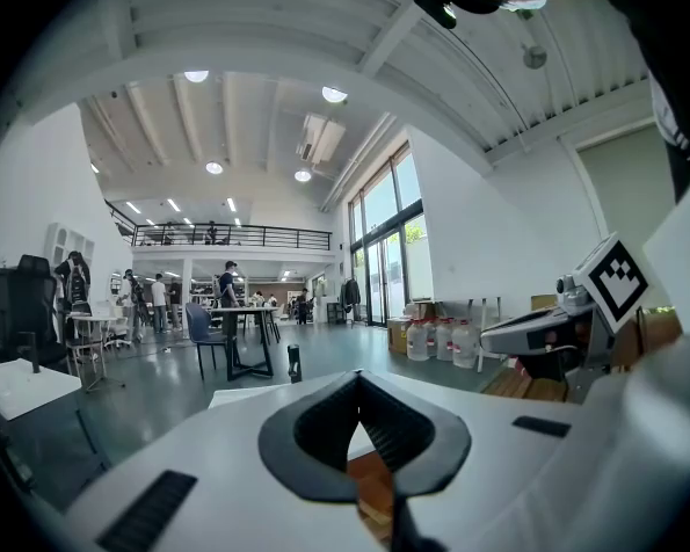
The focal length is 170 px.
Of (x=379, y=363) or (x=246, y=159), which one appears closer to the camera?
(x=379, y=363)

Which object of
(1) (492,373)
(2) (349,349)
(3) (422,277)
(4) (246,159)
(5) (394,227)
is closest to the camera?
(1) (492,373)

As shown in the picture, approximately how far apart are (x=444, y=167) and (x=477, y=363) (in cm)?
288.4

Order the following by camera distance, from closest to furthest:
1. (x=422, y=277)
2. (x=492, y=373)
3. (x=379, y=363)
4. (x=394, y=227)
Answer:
(x=492, y=373), (x=379, y=363), (x=422, y=277), (x=394, y=227)

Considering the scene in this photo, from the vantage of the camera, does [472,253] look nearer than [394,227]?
Yes

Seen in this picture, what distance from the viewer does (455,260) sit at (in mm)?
2311

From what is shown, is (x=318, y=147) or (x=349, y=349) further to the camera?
(x=318, y=147)

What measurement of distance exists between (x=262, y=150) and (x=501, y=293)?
7.271 m

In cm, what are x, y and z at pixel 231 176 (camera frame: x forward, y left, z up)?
(553.8, 430.4, 376.2)

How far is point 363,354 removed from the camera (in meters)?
2.441

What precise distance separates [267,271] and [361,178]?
457.5 centimetres

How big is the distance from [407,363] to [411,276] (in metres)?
2.078

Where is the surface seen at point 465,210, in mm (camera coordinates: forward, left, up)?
(2111, -1708, 956)

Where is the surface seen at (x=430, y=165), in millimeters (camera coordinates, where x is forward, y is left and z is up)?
(2597, -1481, 1968)

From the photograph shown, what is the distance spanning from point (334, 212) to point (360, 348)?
547.0 cm

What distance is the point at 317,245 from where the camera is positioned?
6.645 m

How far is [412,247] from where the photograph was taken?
3.574 m

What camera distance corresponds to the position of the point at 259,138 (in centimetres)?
447.5

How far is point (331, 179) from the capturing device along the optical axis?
555.6 cm

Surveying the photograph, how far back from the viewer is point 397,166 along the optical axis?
390.7 cm

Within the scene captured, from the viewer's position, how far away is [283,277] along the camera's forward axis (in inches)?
258.92

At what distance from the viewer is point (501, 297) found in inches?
65.98

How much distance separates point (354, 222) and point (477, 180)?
4.363 metres
